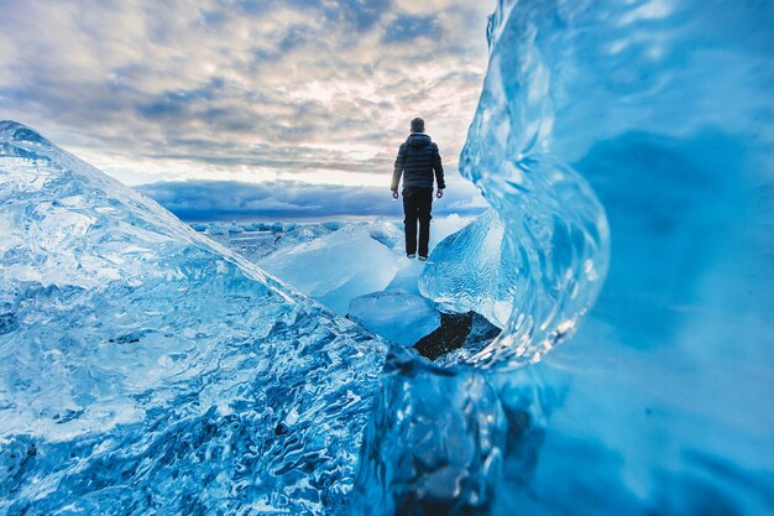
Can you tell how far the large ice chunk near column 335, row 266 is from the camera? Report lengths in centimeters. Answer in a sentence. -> The camera is separated from the large ice chunk near column 335, row 266 by 451.9 centimeters.
